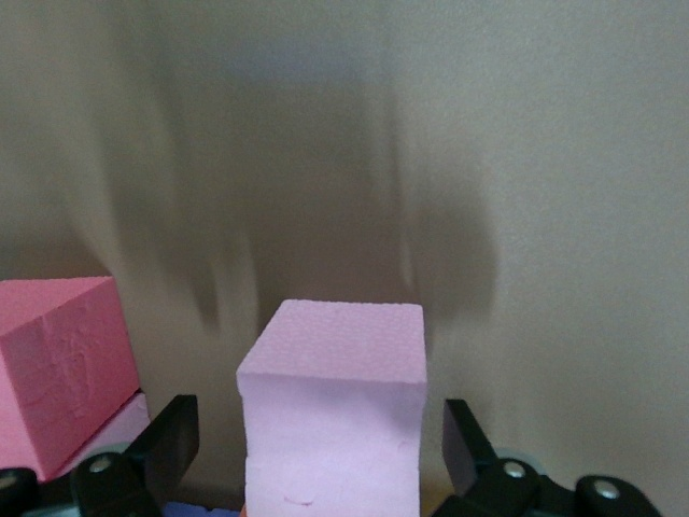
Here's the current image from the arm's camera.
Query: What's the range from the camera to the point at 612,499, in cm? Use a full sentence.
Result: From the lens, the point at 612,499 is about 9.2 cm away.
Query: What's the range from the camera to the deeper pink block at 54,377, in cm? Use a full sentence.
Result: From the lens, the deeper pink block at 54,377 is about 15.7 cm away.
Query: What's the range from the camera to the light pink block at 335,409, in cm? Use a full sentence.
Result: From the lens, the light pink block at 335,409 is about 12.4 cm away.
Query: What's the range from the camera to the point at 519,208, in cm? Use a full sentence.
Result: From the lens, the point at 519,208 is about 15.8 cm away.
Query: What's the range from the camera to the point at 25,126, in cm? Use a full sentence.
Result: From the lens, the point at 25,126 is about 17.5 cm away.
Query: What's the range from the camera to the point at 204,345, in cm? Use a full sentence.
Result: From the lens, the point at 204,345 is about 19.5 cm away.
